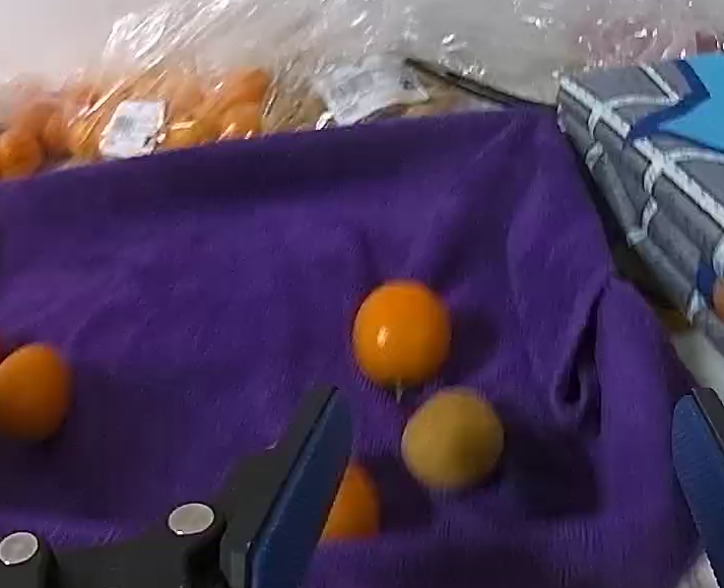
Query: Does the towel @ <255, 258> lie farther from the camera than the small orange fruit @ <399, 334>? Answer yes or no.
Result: Yes
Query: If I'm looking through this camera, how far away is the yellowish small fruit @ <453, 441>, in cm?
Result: 16.1 centimetres
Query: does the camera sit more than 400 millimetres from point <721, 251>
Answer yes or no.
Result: No
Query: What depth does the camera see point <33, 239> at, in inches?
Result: 12.7 inches
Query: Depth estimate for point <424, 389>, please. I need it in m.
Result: 0.197 metres
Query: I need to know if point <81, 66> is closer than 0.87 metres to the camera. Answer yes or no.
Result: Yes
